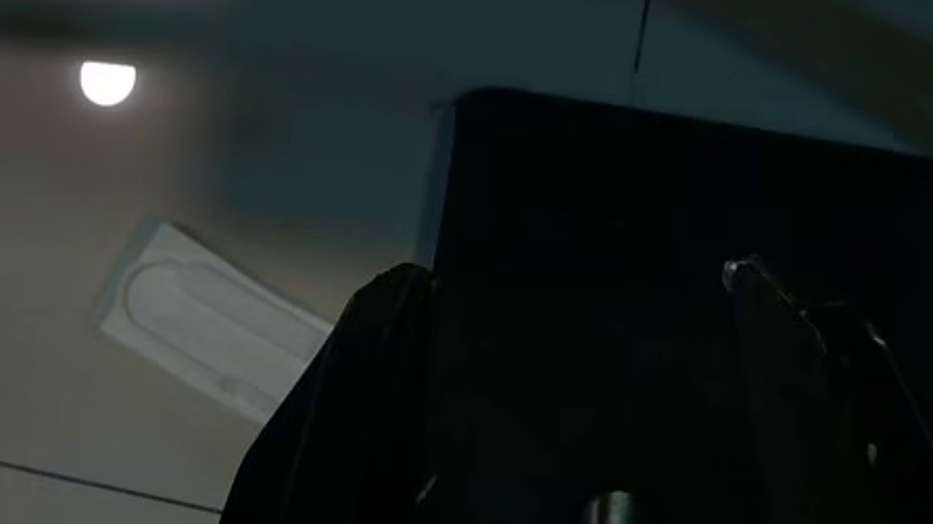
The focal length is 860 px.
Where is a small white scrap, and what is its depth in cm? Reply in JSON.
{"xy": [180, 303], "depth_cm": 70.5}
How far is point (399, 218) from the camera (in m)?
0.71
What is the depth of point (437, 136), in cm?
71.5
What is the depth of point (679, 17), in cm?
72.3
